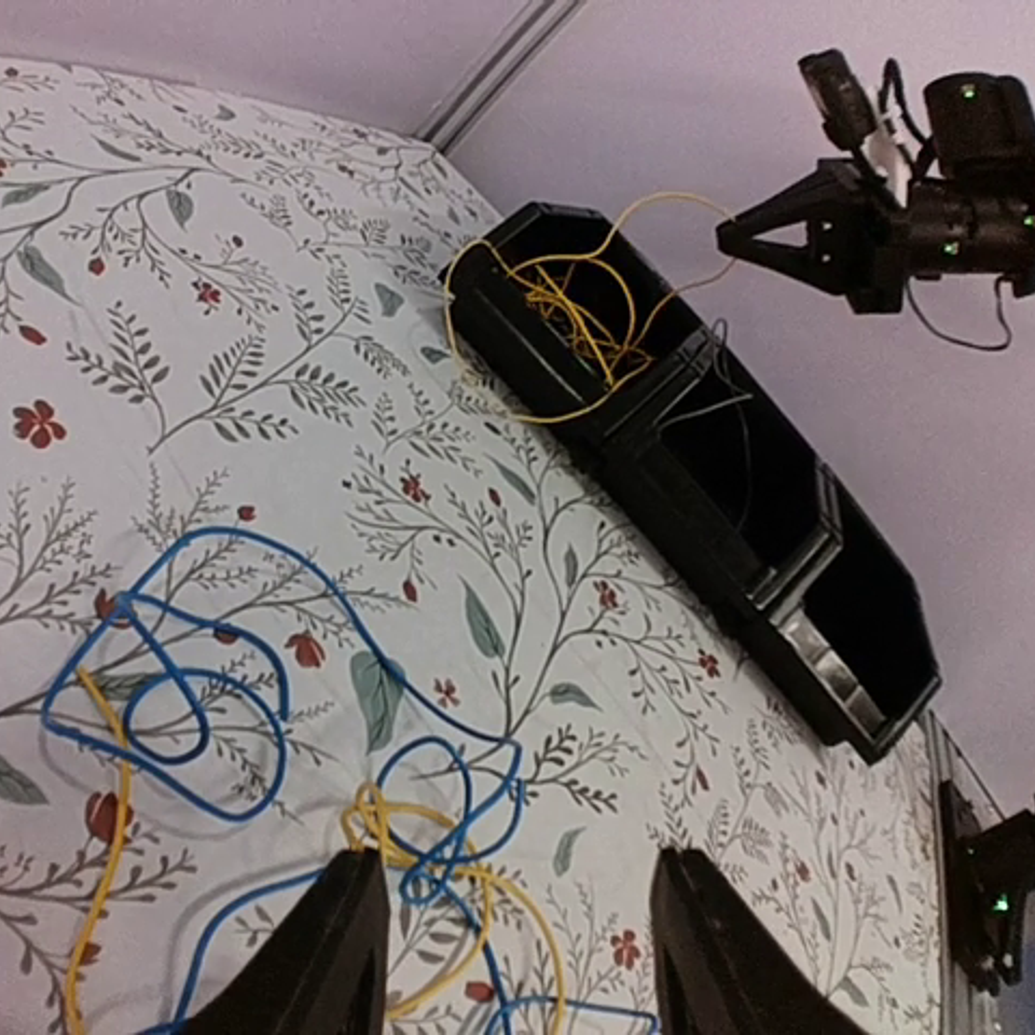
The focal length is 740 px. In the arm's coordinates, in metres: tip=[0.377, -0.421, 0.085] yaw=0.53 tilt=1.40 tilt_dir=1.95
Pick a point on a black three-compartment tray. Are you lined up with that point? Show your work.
Black three-compartment tray: at (775, 598)
Going straight down, the gripper lands at: (269, 969)
Offset right in the image ≈ 0.209 m
Offset up in the image ≈ 0.217 m
Image right, in the arm's axes = (cos(yaw), sin(yaw)) = (cos(0.53), sin(0.53)) = (0.863, 0.506)
Image up, in the arm's axes = (-sin(yaw), cos(yaw)) = (-0.506, 0.863)
Move = offset right * image right + offset up * image up = 0.209 * (0.863, 0.506) + 0.217 * (-0.506, 0.863) = (0.071, 0.293) m
New position = tip + move = (0.377, -0.421) + (0.071, 0.293) = (0.448, -0.128) m
Distance to move = sqrt(0.071^2 + 0.293^2) = 0.301 m
Lined up (within 0.02 m)? 0.301 >= 0.02, so no
